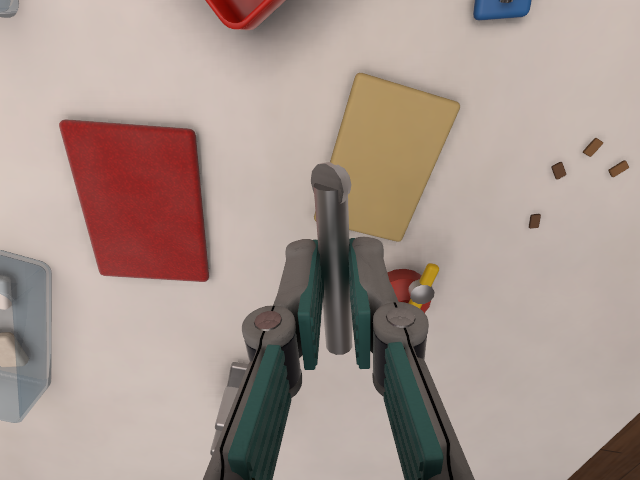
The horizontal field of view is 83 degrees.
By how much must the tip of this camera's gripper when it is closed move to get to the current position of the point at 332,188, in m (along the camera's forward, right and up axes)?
(-0.013, -0.002, 0.034)

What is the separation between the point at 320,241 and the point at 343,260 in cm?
1.1

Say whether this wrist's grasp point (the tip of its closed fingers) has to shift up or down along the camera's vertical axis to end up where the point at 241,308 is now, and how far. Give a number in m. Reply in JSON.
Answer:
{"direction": "down", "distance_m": 0.051}

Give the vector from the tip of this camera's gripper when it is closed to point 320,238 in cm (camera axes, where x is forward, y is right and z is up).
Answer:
(-0.3, -0.6, 1.8)

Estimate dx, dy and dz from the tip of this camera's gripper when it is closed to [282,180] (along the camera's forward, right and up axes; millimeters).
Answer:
(160, -36, 65)

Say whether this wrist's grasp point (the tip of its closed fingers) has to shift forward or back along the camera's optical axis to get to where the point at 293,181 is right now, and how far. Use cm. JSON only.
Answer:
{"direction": "forward", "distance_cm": 16.1}

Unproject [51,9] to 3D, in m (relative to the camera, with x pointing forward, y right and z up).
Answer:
(0.238, -0.176, 0.151)

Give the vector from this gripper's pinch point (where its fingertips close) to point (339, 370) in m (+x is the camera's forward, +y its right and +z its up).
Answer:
(0.270, 0.016, -0.129)

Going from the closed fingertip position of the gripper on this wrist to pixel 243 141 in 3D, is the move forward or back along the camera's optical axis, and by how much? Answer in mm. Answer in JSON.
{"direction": "forward", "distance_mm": 145}

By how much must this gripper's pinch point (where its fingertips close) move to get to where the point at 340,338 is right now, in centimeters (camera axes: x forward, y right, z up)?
(1.8, 0.3, -2.5)

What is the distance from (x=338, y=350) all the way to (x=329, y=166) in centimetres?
8.1

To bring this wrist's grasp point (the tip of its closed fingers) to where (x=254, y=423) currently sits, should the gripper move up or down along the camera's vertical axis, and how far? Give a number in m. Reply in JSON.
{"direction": "down", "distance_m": 0.021}

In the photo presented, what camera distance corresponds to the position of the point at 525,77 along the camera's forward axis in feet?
0.843

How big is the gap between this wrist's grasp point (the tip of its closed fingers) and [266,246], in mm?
199

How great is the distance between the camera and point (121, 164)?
0.279m

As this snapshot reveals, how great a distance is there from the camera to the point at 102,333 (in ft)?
1.244

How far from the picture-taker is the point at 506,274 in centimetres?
34.0

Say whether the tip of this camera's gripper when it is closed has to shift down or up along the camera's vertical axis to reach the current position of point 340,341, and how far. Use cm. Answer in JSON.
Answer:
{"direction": "down", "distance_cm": 2.6}

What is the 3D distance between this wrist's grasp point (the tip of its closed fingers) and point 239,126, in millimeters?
186
